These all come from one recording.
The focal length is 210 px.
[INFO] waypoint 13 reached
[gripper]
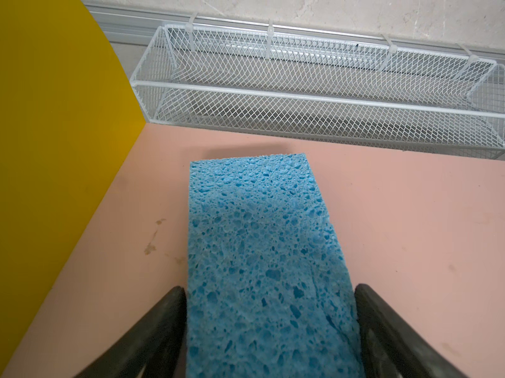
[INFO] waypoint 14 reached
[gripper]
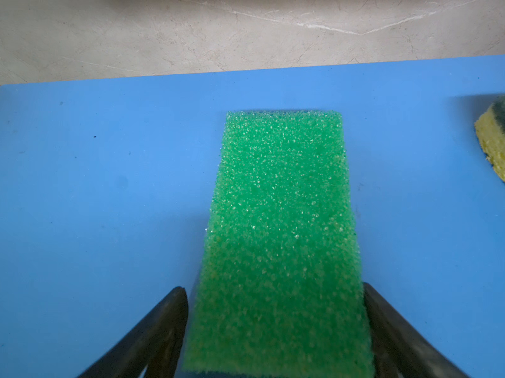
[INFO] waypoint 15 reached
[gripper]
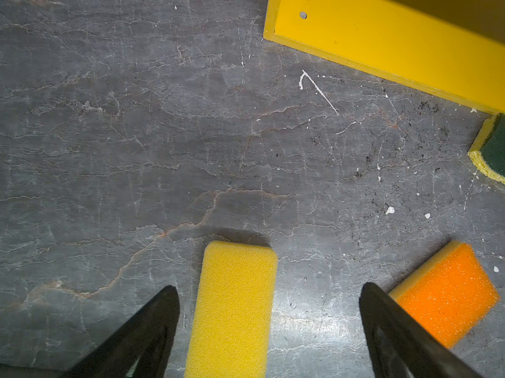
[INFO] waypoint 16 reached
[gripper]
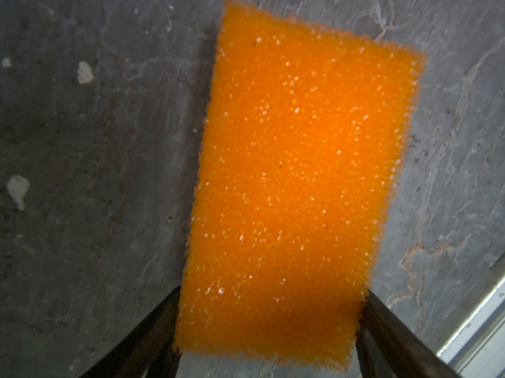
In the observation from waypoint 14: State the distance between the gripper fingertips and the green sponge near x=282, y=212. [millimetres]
~38 millimetres
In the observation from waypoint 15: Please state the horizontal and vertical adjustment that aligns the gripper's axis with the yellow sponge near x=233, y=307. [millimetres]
left 32 millimetres, down 95 millimetres
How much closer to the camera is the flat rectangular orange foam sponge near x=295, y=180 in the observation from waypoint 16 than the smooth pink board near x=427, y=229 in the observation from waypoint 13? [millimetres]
65 millimetres
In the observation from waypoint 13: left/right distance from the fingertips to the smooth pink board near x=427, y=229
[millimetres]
right 102 millimetres
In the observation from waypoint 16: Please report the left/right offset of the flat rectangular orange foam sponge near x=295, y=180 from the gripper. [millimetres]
right 9 millimetres
